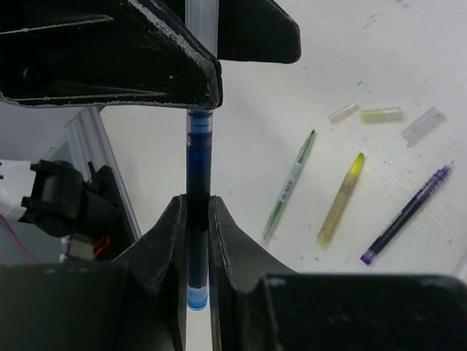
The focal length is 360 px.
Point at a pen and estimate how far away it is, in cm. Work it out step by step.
Pixel: (441, 174)
Endpoints: (363, 262), (448, 166)
Apparent size = sqrt((448 - 363)**2 + (262 - 166)**2) = 128 px
Real size ~ 11.7 cm
Depth = focal length * real size / apparent size = 360 * 11.7 / 128 = 32.9 cm
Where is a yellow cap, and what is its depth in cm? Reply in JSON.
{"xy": [357, 165], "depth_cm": 37.3}
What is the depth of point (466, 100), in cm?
34.2
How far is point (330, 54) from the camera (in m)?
0.457
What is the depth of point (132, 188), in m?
0.573
